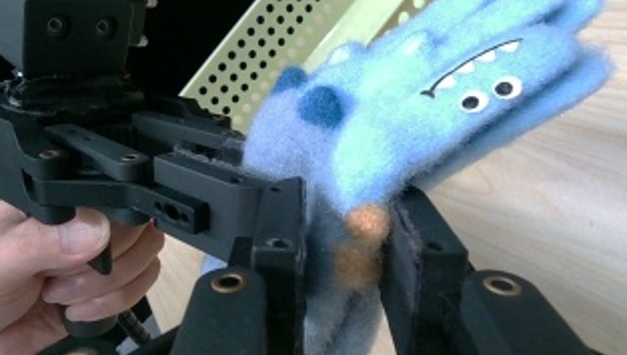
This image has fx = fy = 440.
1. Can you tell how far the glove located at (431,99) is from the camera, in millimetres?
It's roughly 91 mm from the lens.
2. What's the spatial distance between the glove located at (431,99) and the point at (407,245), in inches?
They're about 1.3 in apart.
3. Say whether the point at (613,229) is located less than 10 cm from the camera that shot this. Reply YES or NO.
NO
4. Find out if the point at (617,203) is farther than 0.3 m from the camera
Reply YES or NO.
NO
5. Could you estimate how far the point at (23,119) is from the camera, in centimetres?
The depth is 14.3 cm.
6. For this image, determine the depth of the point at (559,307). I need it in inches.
Roughly 7.9 in from the viewpoint.
